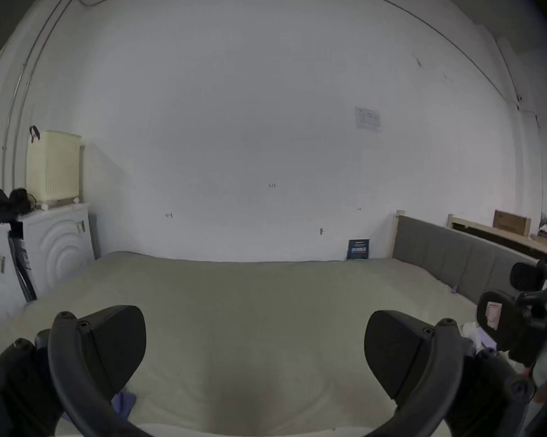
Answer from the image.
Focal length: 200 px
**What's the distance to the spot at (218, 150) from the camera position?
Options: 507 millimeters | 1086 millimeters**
1086 millimeters

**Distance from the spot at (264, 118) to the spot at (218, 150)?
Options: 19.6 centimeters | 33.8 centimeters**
33.8 centimeters

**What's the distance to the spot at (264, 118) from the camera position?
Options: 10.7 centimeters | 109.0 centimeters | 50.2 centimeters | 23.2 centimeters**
109.0 centimeters

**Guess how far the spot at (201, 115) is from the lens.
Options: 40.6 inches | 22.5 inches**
40.6 inches

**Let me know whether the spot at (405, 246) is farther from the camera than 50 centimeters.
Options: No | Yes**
Yes

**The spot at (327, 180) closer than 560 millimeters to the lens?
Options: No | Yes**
No

